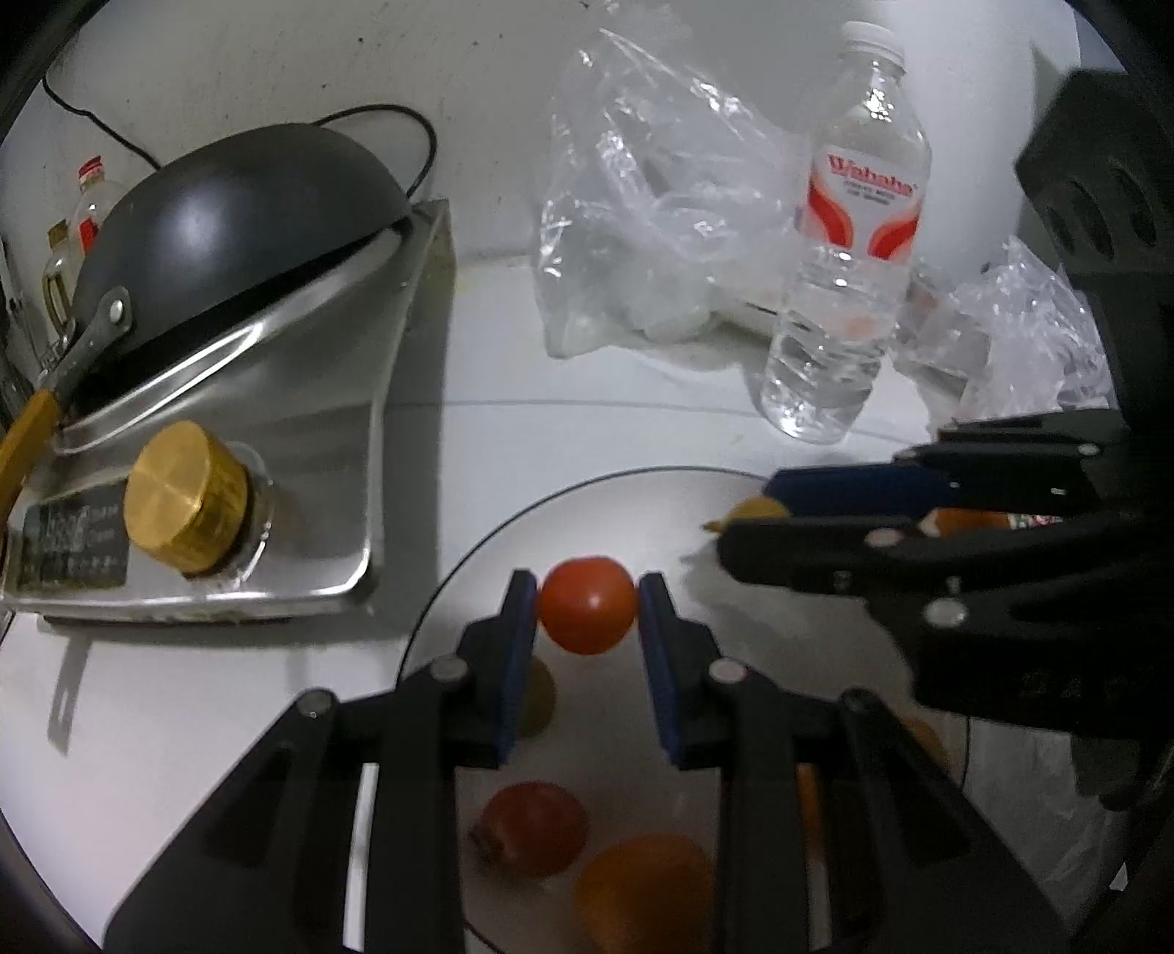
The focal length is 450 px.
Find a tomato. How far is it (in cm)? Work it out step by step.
Location: (588, 601)
Endpoints: (580, 558), (596, 654)
Apparent span = sqrt((596 - 580)^2 + (654 - 558)^2) = 97 px
True span: about 2.6 cm
Distance = focal length * true span / apparent span = 450 * 2.6 / 97 = 12.1 cm
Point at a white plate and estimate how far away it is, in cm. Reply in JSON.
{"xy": [813, 643], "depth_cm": 13.9}
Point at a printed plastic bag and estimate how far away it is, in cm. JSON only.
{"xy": [670, 190], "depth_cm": 19.9}
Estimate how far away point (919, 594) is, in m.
0.059
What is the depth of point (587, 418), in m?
0.240
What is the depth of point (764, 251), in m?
0.188
